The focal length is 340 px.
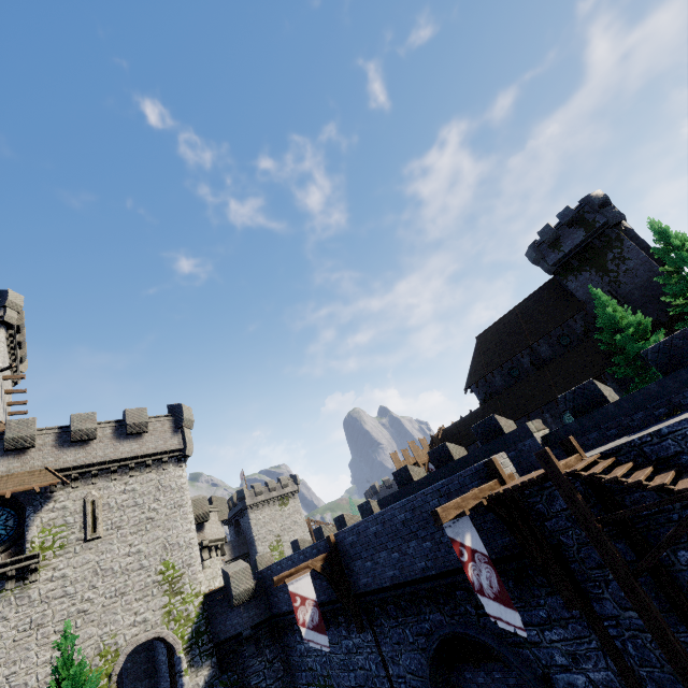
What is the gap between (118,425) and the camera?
2380 cm

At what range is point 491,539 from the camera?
10750 millimetres

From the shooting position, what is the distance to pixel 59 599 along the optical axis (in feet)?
58.9

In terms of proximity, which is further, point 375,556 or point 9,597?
point 9,597

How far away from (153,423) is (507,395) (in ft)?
110

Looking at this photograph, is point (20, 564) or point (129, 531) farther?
point (129, 531)

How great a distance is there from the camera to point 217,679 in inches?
755

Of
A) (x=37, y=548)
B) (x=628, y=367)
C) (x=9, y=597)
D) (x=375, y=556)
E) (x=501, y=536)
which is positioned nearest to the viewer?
(x=501, y=536)

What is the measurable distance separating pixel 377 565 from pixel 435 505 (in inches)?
179

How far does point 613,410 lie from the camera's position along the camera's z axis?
11633 mm

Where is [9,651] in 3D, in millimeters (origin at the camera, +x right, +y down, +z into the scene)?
(-15697, 14437, 16125)

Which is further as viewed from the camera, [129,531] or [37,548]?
[129,531]

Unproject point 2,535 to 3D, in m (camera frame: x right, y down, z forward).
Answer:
(-18.62, 10.47, 18.77)

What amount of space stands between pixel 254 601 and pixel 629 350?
3053 cm

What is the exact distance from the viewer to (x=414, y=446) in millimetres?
36375

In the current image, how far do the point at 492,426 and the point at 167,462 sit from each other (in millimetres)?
21707

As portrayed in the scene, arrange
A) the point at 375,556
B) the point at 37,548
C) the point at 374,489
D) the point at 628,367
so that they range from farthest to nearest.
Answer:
the point at 374,489 → the point at 628,367 → the point at 37,548 → the point at 375,556

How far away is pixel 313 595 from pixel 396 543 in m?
4.41

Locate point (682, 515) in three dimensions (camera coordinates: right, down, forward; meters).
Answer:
(7.71, 3.91, 7.84)

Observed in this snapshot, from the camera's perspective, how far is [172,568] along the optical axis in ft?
69.4

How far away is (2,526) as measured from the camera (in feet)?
62.2

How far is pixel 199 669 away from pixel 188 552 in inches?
232

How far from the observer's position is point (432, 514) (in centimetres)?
845
